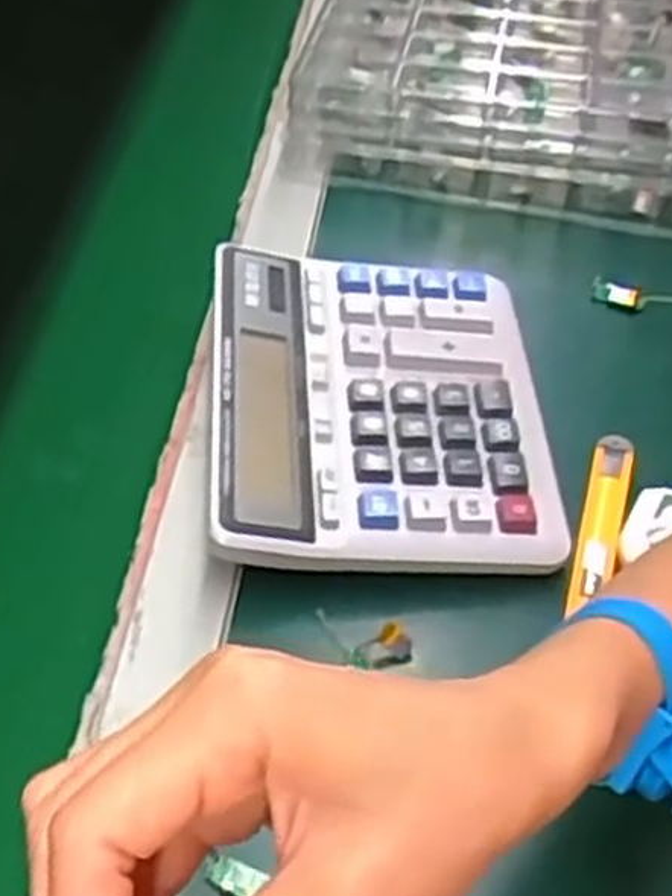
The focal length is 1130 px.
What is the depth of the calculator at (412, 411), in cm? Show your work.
Edge pixels: (208, 408), (541, 411)
True size ≈ 15.9 cm
Apparent size = √((541 − 208)² + (411 − 408)²) = 333 px
Distance from the camera = focal length × true size ÷ apparent size = 1130 × 15.9 ÷ 333 = 54.0 cm
